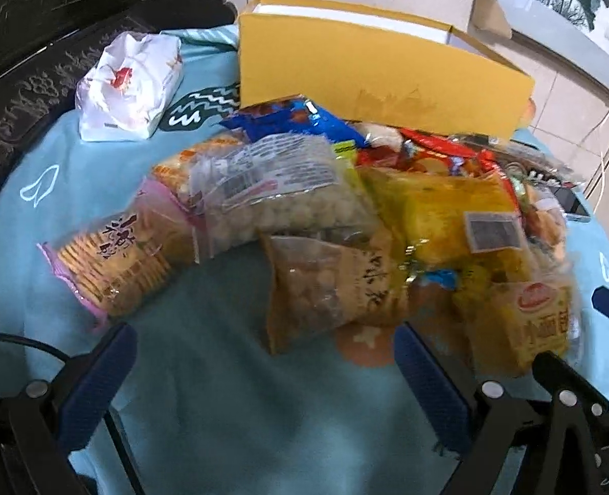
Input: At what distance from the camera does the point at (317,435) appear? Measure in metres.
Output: 0.140 metres.
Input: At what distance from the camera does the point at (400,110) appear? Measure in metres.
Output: 0.291 metres.
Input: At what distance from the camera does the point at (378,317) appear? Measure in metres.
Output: 0.175 metres.
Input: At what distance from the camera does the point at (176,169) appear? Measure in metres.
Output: 0.212 metres.
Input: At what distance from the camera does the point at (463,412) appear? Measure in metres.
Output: 0.066 metres.
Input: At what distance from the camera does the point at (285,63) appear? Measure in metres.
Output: 0.253 metres.
